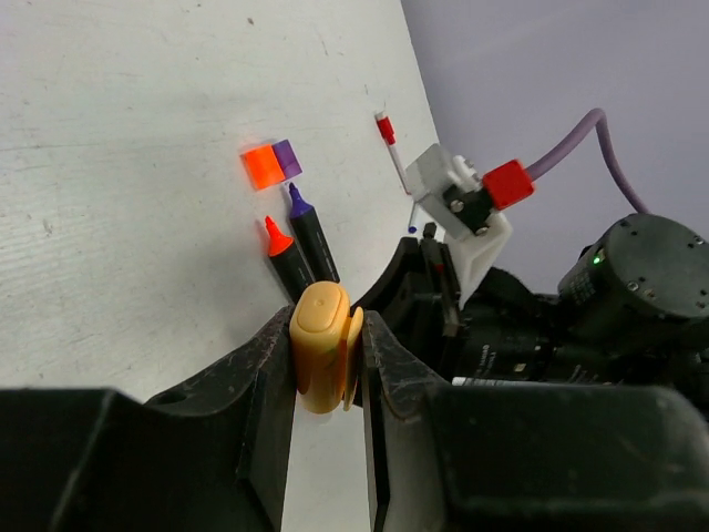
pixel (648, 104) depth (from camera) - 59.7 centimetres
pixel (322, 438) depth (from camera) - 36.6 centimetres
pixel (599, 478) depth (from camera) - 3.0 centimetres
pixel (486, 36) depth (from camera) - 66.1 centimetres
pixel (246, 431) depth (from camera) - 7.4 centimetres
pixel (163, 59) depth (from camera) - 29.0 centimetres
